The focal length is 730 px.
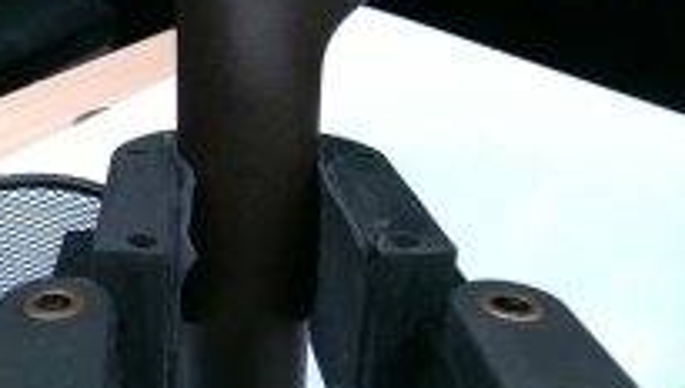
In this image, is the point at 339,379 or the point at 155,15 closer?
the point at 339,379

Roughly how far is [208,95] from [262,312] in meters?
0.030

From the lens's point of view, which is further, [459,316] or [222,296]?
[222,296]

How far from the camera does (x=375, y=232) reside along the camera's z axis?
8.4 cm

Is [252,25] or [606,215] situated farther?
[606,215]

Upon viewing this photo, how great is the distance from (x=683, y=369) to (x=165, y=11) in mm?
1088

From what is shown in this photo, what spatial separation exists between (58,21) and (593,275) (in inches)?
36.13

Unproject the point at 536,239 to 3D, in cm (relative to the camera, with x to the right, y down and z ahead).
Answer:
(9.4, 2.3, 38.9)

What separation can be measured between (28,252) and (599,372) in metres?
0.206

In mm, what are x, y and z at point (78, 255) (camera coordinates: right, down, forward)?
(-34, 8, 88)

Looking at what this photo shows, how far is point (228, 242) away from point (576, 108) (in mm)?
447

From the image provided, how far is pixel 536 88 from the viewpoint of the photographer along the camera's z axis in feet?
1.717

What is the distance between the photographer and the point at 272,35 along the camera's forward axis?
98mm

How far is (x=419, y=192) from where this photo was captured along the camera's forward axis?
0.410 meters

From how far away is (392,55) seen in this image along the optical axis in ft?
1.778

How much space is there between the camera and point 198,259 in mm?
95

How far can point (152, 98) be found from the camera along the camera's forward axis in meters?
0.453

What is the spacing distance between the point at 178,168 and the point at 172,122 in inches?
14.02

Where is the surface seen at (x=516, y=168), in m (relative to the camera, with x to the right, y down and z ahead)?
(0.095, -0.014, 0.440)

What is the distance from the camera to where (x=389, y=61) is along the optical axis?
20.93 inches

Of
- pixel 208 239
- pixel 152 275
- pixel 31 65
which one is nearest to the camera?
pixel 152 275

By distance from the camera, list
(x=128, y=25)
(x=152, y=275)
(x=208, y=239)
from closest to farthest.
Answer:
(x=152, y=275), (x=208, y=239), (x=128, y=25)

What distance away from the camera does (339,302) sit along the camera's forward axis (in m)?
0.090
